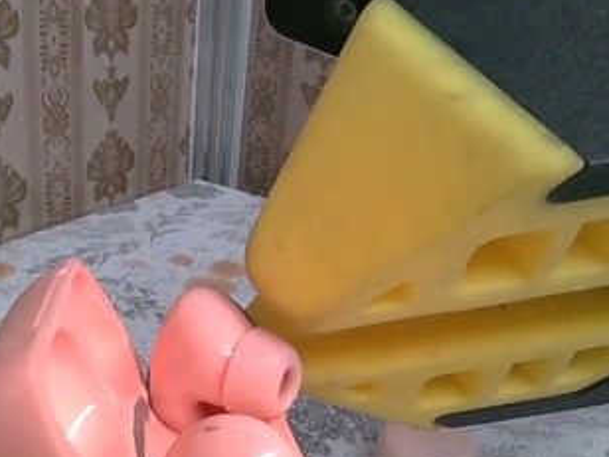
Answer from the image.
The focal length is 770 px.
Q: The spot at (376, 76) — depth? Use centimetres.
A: Estimated at 9.6 cm.
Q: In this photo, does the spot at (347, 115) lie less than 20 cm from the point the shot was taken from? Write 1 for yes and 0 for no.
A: 1
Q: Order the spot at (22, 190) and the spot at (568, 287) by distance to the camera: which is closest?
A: The spot at (568, 287) is in front.
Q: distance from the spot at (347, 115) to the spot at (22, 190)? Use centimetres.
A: Roughly 61.6 cm in a straight line.
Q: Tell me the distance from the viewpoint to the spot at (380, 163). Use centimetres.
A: I'd estimate 9.4 cm.
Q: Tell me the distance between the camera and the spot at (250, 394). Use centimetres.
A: Roughly 8.3 cm from the viewpoint.
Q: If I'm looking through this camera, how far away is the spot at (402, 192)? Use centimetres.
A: Approximately 9.2 cm.
